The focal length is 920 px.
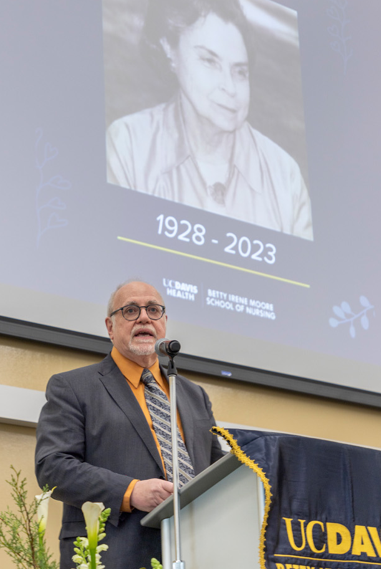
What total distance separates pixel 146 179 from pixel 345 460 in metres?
1.85

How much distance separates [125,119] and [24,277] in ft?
2.62

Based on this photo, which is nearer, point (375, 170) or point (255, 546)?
point (255, 546)

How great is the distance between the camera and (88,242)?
3266 millimetres

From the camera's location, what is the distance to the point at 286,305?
371cm

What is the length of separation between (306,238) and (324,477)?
2155mm

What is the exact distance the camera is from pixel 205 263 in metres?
3.53

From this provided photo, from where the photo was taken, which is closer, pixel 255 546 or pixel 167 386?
pixel 255 546

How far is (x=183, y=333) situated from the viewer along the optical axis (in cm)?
339

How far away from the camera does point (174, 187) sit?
11.7ft

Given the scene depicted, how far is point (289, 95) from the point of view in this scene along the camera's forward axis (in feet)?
13.6

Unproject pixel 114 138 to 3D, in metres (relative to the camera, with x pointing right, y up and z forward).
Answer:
(-0.28, 0.54, 3.45)

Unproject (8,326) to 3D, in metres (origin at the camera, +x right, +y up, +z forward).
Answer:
(-0.61, -0.14, 3.05)

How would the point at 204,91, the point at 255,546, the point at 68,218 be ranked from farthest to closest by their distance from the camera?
the point at 204,91
the point at 68,218
the point at 255,546

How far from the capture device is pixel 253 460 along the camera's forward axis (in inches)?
69.9

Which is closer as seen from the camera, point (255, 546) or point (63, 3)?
point (255, 546)

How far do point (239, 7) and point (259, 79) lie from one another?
12.8 inches

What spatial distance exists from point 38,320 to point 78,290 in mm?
183

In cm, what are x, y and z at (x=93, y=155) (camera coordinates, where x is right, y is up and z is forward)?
(-35, 47, 338)

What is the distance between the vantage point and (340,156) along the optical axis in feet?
13.9

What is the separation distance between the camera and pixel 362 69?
448 cm

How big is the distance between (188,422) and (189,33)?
6.37 ft

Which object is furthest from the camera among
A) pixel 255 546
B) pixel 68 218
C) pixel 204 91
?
pixel 204 91
